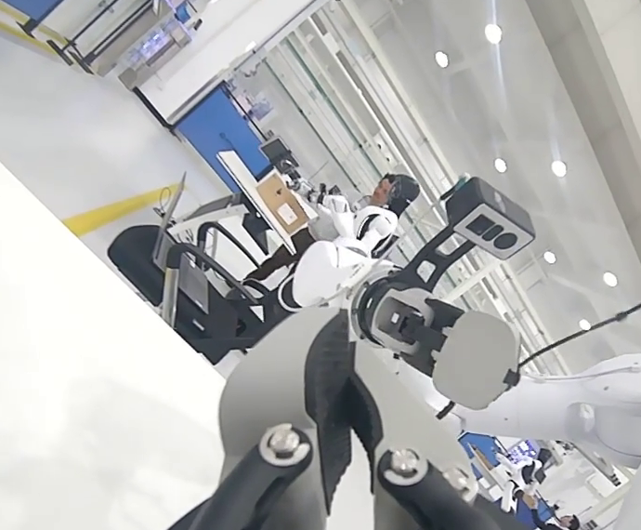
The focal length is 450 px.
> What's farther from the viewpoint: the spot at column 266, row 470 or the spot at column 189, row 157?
The spot at column 189, row 157.
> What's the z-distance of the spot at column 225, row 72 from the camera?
5.25 m.
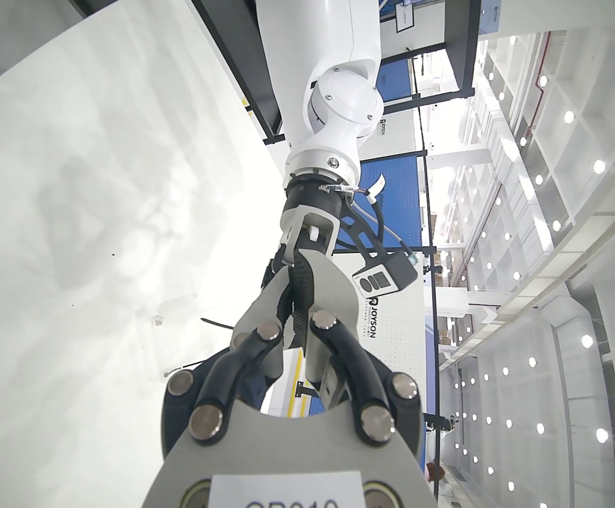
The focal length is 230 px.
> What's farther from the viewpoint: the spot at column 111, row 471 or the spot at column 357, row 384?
The spot at column 111, row 471.
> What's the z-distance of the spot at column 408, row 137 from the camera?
2.16 m.
